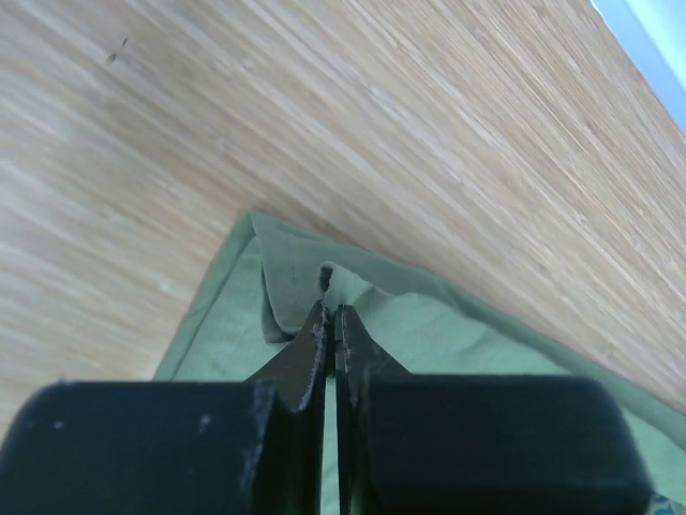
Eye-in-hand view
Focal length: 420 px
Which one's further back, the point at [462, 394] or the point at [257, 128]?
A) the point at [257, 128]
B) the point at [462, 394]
A) the point at [257, 128]

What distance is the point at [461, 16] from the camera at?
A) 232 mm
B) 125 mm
A) 232 mm

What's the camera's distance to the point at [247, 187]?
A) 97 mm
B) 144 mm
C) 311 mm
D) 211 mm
D) 211 mm

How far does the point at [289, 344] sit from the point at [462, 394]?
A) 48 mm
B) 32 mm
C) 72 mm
C) 72 mm

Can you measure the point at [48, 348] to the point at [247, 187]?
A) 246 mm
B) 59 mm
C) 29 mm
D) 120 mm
D) 120 mm

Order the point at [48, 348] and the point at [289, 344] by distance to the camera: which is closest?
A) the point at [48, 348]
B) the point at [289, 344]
B) the point at [289, 344]

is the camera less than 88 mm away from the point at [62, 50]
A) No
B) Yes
A) No

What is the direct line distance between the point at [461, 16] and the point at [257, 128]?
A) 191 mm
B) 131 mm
B) 131 mm

